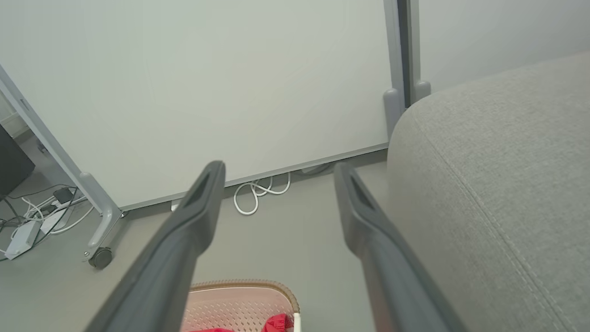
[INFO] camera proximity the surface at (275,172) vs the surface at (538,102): The surface at (538,102).
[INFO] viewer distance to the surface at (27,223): 112.8 cm.
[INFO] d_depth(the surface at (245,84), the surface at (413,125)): 28.6 cm.
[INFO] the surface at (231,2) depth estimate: 59.9 cm.
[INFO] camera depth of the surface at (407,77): 71.9 cm.
